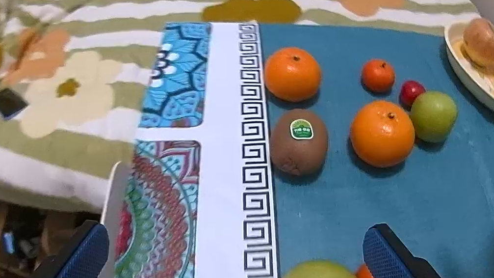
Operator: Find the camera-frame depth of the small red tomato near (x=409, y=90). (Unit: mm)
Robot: About 287 mm.
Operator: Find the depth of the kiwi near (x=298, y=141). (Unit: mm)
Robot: About 236 mm.
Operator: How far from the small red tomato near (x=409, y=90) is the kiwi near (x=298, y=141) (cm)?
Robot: 15.7 cm
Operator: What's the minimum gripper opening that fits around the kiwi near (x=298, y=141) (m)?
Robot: 0.048 m
